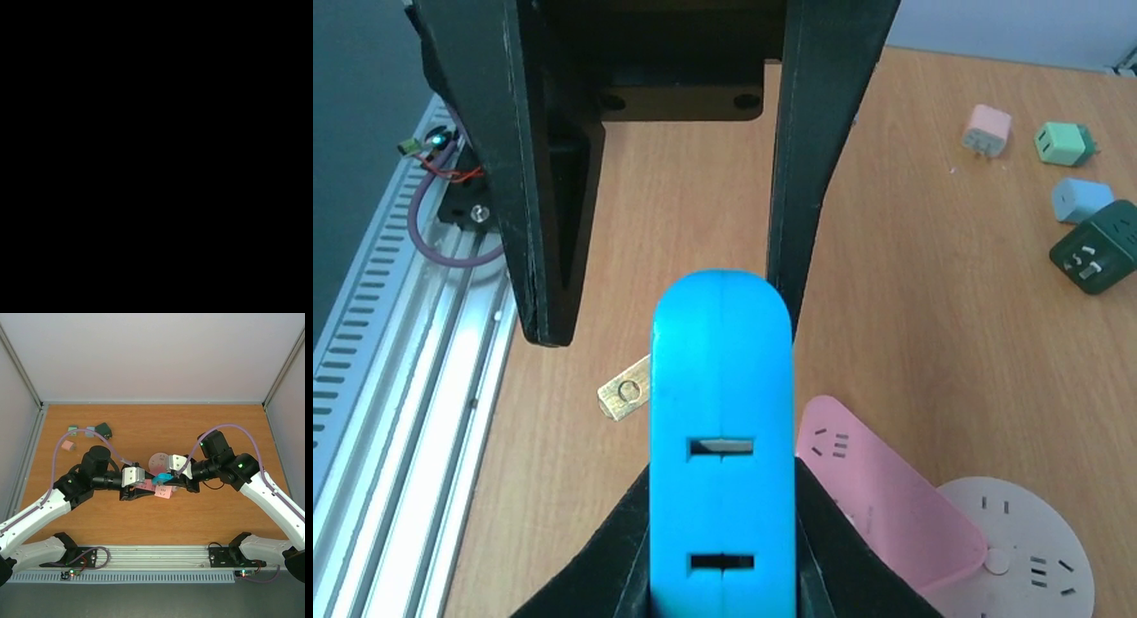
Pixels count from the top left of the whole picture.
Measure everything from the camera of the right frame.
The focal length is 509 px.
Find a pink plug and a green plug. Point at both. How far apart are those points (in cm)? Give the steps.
Pink plug: pixel (985, 129), depth ≈ 51.8 cm
Green plug: pixel (1063, 143), depth ≈ 52.3 cm
Offset across the image ≈ 8.5 cm
Depth offset = 52.3 - 51.8 = 0.5 cm
Distance = √(offset across the image² + depth offset²) = √(8.5² + 0.5²) = 8.5 cm
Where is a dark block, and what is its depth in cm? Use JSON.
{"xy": [1099, 251], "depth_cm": 43.0}
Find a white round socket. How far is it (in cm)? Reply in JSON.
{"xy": [1015, 547], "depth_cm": 29.8}
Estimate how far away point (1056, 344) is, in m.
0.428
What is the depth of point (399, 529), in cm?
31.1
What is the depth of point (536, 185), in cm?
9.9
